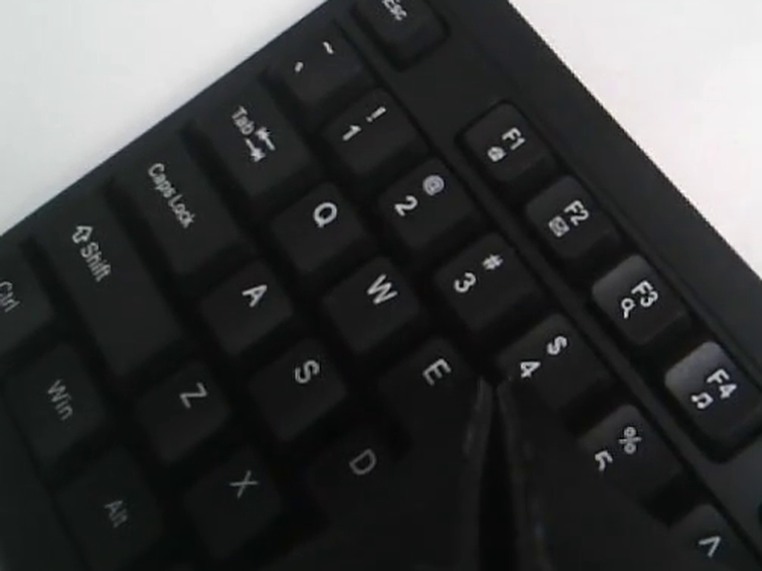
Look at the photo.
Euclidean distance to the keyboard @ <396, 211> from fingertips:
51 millimetres
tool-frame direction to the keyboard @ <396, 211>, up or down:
up
